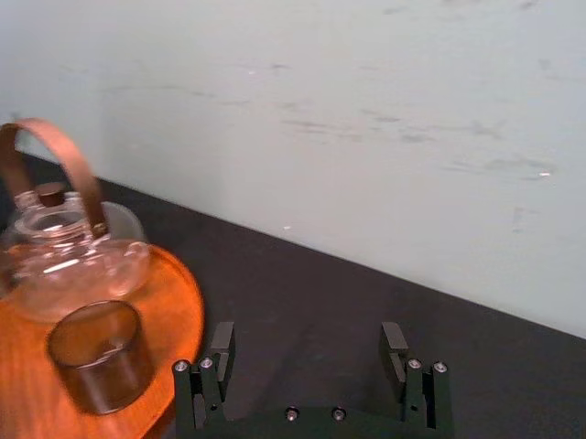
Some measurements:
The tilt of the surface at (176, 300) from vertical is 89°.
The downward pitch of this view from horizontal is 30°.
